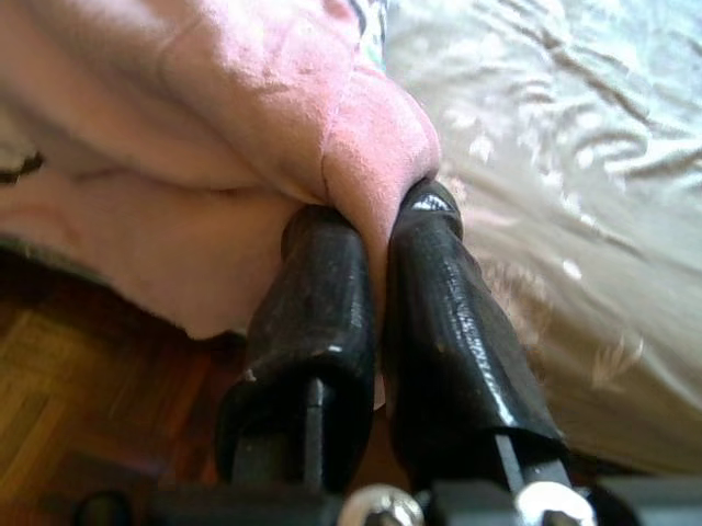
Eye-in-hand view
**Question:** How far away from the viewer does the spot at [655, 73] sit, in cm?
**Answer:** 59 cm

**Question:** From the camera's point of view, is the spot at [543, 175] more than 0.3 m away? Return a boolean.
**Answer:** True

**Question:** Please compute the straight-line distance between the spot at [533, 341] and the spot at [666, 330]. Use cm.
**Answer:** 15 cm

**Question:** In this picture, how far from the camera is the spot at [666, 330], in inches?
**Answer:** 17 in

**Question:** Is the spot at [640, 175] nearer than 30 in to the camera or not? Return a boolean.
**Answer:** True

